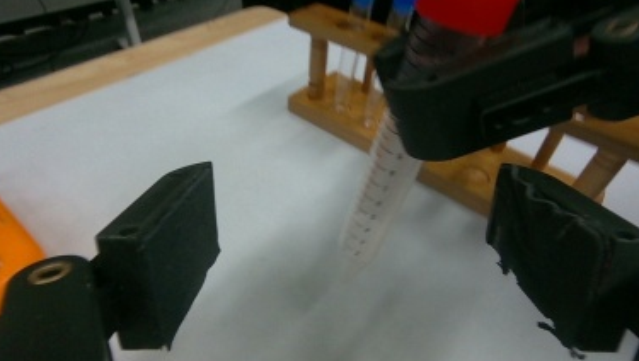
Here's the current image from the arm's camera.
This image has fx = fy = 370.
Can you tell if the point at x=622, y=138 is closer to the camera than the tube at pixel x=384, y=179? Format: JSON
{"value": false}
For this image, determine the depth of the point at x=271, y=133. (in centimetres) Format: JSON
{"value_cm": 30.4}
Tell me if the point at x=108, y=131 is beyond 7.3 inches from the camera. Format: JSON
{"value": true}
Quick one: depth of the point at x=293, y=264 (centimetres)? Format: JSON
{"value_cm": 21.7}
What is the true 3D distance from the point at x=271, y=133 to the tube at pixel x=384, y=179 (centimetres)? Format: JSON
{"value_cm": 20.0}
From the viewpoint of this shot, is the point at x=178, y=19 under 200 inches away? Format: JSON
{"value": true}
